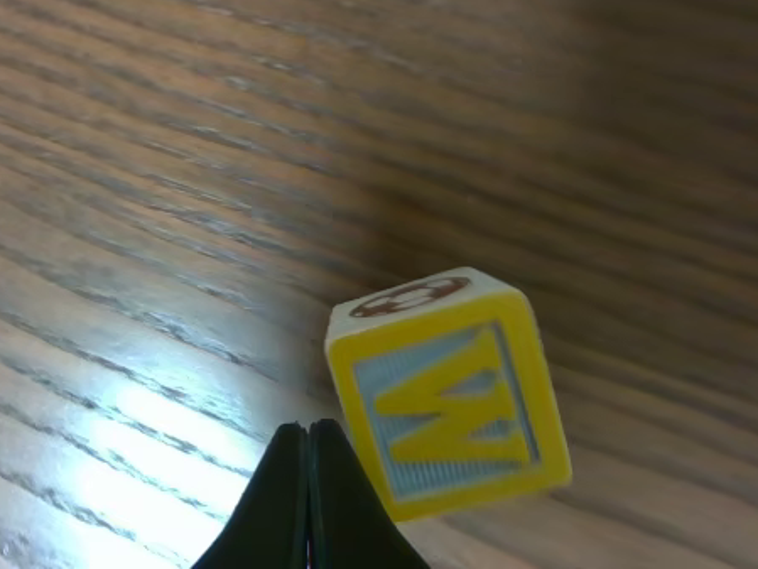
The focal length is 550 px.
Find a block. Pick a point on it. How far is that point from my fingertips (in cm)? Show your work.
Where the fingertips would meet: at (299, 463), depth ≈ 9.5 cm
Block: at (431, 346), depth ≈ 7.9 cm
Ahead = object depth − fingertip depth = 7.9 − 9.5 = -1.6 cm
Right of the fingertips ≈ 1.9 cm
Down from the fingertips ≈ -2.3 cm
Distance = √(ahead² + right² + down²) = √((-1.6)² + 1.9² + (-2.3)²) = 3.4 cm
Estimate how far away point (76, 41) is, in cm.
11.2
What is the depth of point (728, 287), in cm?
10.3
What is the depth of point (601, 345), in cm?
10.6
